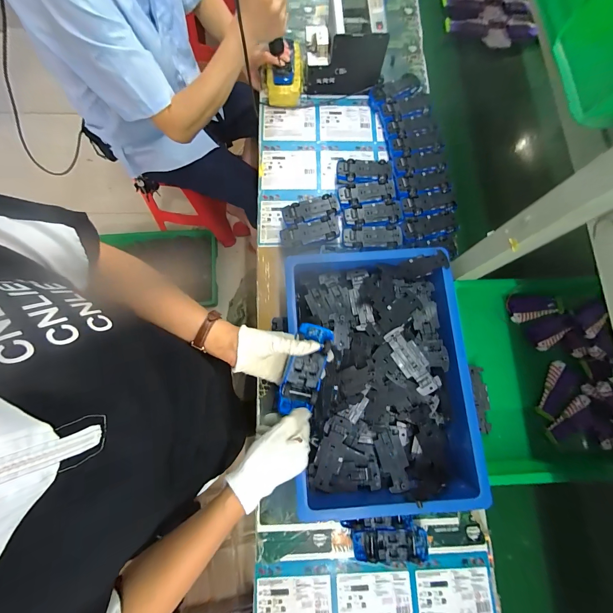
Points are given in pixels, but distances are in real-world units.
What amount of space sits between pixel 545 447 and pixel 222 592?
0.969 meters

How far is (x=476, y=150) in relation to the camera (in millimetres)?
1217

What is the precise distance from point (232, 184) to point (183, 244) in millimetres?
624

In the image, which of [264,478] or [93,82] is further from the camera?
[93,82]

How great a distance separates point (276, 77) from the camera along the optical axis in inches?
27.61

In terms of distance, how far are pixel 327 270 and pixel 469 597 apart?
25.59 inches

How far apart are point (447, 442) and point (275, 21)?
844 mm

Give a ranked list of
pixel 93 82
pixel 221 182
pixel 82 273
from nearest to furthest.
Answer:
pixel 82 273 → pixel 93 82 → pixel 221 182

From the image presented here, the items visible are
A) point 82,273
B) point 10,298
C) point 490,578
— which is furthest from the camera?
point 490,578

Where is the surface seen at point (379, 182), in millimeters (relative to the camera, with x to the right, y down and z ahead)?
(165, -280, 656)

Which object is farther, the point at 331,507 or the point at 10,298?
the point at 331,507

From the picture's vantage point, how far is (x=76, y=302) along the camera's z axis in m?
0.232

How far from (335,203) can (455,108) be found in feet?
2.941

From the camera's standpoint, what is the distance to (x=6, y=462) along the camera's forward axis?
14.9cm

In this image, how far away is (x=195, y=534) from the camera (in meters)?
0.341

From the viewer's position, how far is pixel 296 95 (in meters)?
0.711

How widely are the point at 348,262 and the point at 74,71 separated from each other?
2.308ft

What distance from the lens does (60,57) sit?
59.1cm

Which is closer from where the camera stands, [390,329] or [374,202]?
[390,329]

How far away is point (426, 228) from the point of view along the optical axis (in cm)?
63.6

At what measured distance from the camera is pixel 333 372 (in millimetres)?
506

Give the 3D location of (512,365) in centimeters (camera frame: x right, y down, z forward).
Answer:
(43.3, 12.4, 60.9)

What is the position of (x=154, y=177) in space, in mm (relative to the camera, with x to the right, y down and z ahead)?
(-479, -406, 911)
